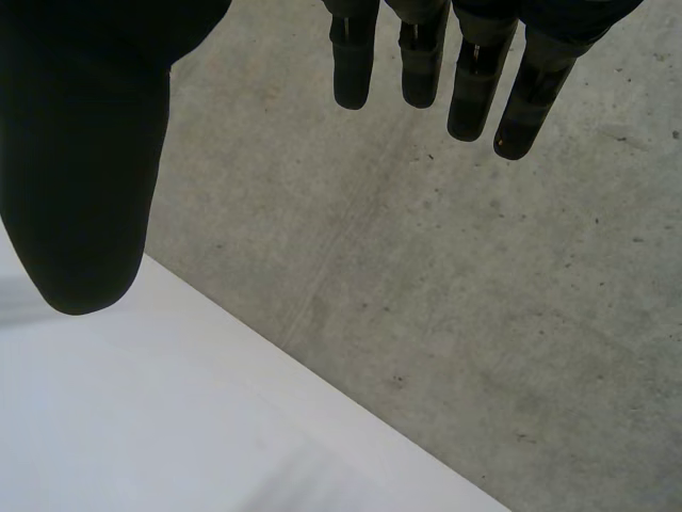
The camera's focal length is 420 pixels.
From where this photo was taken, how far away is the spot at (x=558, y=101)?
a) 336.9 cm b) 110.4 cm c) 192.8 cm d) 63.2 cm
d
Depth to the spot at (x=257, y=149), please.
a) 80.2 cm b) 233.1 cm c) 47.0 cm d) 136.7 cm
a
Tell me how far into the scene the spot at (x=614, y=324) sits, measured from the camera.
a) 60.6 cm b) 18.4 cm c) 33.4 cm d) 10.1 cm
a
How far from the spot at (x=558, y=101) is the spot at (x=369, y=328)?
a) 46.5 cm b) 26.1 cm c) 14.7 cm
a
Tell me the distance between the camera and the spot at (x=405, y=341).
a) 70.5 cm b) 168.7 cm c) 109.0 cm d) 261.0 cm
a
